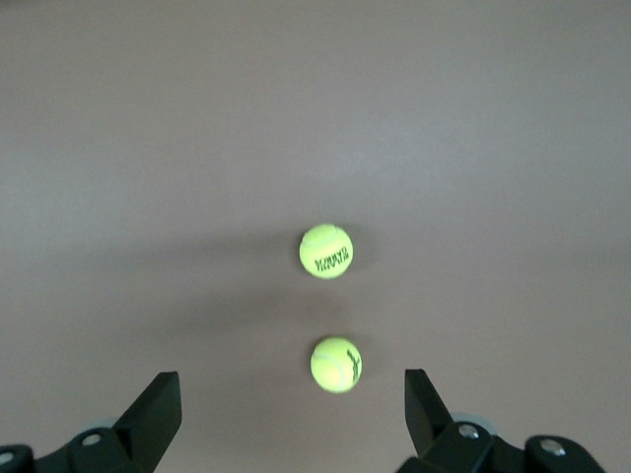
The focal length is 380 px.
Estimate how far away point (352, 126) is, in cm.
50.1
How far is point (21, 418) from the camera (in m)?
0.567
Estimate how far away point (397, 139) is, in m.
0.500
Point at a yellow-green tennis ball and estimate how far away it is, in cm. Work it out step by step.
Pixel: (336, 360)
Endpoints: (336, 337), (336, 392)
Span in the image = 392 - 337 = 55 px
Real span ≈ 6.9 cm
Distance = focal length * real span / span in the image = 380 * 6.9 / 55 = 47.7 cm
